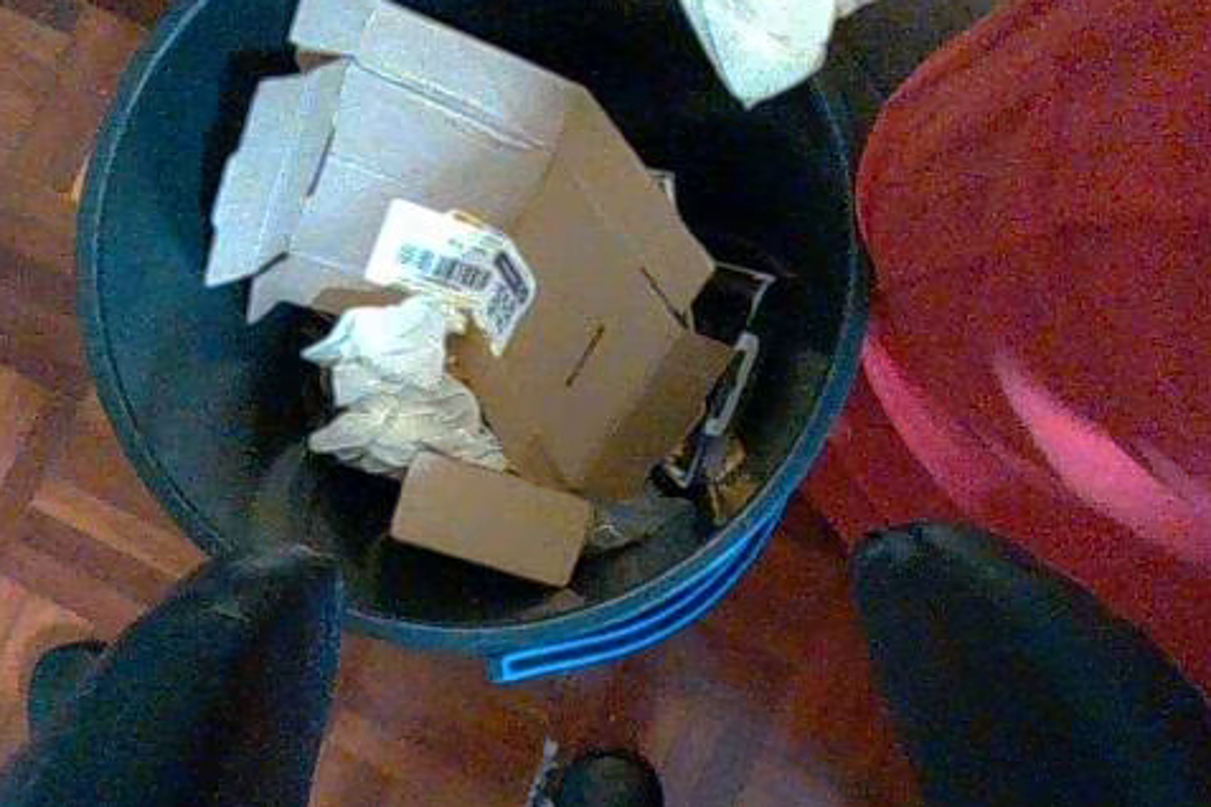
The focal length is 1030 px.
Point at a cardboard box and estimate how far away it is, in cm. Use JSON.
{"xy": [478, 516], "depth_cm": 44.5}
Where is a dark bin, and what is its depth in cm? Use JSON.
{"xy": [196, 389], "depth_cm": 43.9}
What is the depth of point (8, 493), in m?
0.68
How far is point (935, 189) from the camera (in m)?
0.29
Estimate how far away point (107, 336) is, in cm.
37.8
